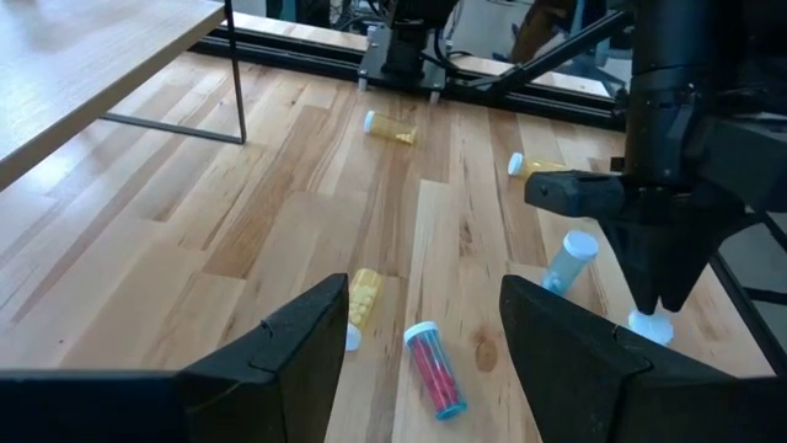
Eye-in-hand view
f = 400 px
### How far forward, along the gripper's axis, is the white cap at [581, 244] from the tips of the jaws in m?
0.196 metres ahead.

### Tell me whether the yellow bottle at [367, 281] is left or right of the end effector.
Going by the photo, left.

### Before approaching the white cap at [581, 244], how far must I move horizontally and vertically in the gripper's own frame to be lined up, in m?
The sideways and vertical offset from the gripper's axis to the white cap at [581, 244] is 0.137 metres right and 0.067 metres down.

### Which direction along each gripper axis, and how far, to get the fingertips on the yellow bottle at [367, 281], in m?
Move 0.035 metres left, 0.103 metres down and 0.201 metres forward.

